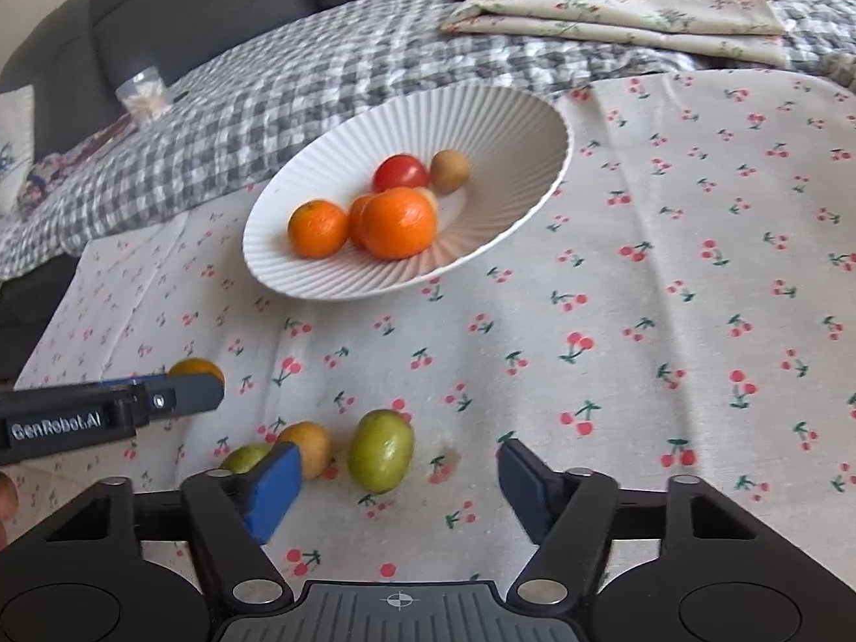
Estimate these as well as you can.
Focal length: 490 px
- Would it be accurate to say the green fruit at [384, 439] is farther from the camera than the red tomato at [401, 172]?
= no
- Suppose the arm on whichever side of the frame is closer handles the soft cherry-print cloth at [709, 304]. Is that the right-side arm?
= yes
